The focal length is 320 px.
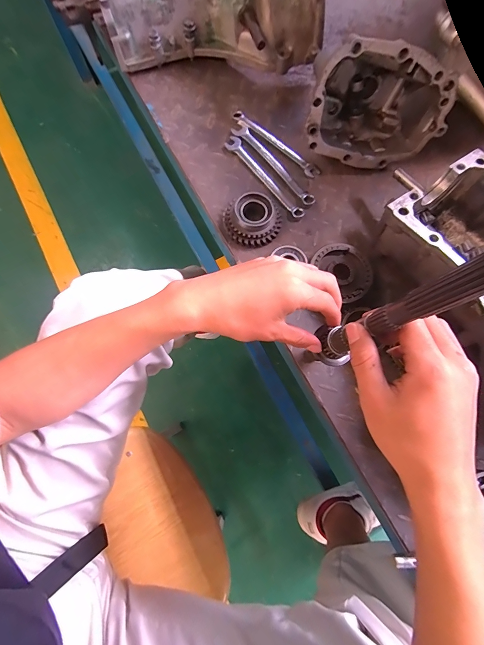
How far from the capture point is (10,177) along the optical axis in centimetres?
122.7

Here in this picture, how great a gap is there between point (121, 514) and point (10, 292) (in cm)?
94.4

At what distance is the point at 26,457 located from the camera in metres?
0.369

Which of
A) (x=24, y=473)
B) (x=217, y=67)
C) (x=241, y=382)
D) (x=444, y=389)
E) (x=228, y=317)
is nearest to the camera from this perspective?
(x=444, y=389)

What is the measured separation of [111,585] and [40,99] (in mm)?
1762

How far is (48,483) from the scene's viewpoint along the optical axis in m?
0.388

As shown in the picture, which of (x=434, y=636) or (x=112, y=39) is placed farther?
(x=112, y=39)

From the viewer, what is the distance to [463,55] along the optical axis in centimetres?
40.5

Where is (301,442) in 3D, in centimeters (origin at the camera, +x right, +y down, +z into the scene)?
(14.2, 28.5, 76.9)

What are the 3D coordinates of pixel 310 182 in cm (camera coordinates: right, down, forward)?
(9.7, -19.9, 45.8)

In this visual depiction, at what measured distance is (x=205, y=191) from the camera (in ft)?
1.476

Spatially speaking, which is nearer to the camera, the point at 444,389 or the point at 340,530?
the point at 444,389

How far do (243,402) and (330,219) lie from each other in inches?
26.85

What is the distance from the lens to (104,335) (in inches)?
11.49

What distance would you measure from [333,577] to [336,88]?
64.5 cm

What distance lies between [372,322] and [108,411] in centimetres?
30.3

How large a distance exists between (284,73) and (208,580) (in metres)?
0.823

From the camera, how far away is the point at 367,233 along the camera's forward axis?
443mm

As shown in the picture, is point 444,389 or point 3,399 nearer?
point 444,389

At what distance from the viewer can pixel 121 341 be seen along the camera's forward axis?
29.1cm

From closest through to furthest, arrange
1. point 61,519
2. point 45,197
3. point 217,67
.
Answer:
point 61,519
point 217,67
point 45,197

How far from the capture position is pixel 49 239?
1159 mm

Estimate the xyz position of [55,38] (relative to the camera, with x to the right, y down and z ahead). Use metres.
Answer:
(-0.733, -1.118, 1.268)
